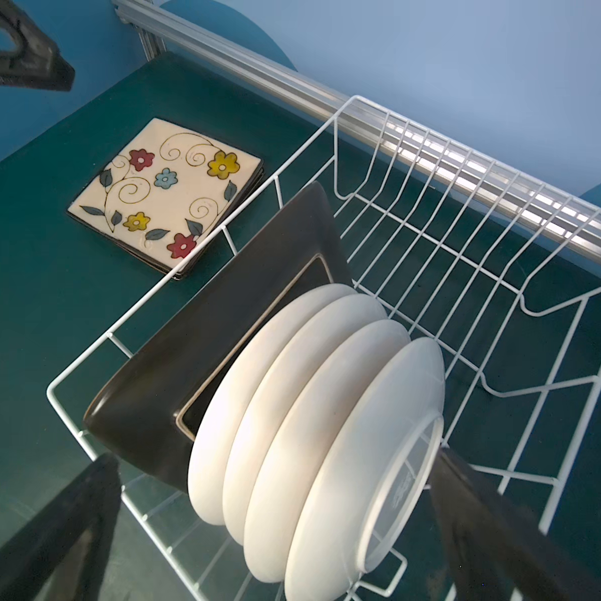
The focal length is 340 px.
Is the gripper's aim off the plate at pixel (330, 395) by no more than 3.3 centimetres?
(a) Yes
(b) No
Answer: (b) No
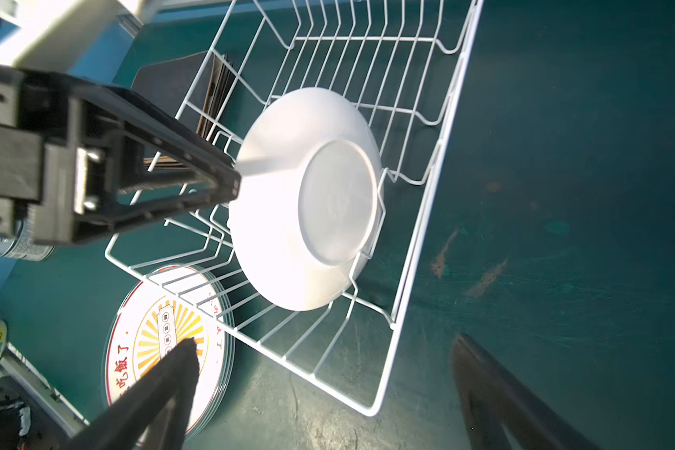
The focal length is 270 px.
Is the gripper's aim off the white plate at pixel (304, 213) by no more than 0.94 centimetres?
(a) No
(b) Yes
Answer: (a) No
